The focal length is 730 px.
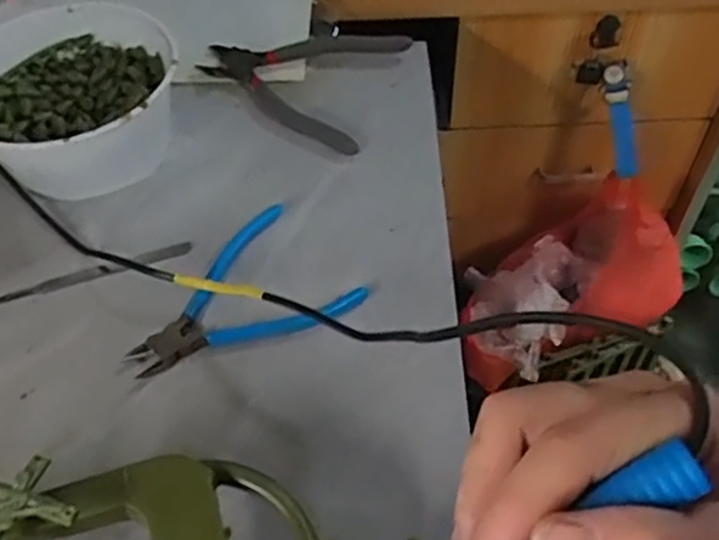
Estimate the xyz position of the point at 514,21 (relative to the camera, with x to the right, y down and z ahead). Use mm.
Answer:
(157, -252, 739)

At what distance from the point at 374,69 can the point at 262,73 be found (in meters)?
0.098

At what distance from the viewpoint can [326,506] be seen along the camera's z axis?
0.395 meters

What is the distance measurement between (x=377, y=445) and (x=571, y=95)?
554 millimetres

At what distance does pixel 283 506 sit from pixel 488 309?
57.8 centimetres

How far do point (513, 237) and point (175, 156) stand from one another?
0.544 metres

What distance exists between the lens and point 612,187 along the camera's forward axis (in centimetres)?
85.2

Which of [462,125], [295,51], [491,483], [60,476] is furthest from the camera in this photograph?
[462,125]

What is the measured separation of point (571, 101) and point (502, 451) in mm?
673

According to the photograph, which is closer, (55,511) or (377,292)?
(55,511)

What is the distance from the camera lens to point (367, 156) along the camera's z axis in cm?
56.2

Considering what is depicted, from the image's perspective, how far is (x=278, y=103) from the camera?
1.959ft

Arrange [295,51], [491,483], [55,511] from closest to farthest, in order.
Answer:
[491,483] < [55,511] < [295,51]

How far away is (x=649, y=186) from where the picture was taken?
3.074 feet

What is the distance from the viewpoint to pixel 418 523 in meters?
0.384

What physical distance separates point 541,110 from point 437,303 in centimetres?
45.1

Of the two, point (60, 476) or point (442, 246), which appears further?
point (442, 246)

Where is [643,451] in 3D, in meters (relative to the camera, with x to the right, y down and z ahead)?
(0.082, 0.053, 0.211)

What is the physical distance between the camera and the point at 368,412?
0.421 metres

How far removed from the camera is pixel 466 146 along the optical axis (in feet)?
2.844

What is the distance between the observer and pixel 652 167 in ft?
2.984

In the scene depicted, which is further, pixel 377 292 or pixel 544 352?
pixel 544 352

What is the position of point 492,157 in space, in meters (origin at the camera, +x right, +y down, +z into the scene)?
(0.160, -0.135, 0.876)
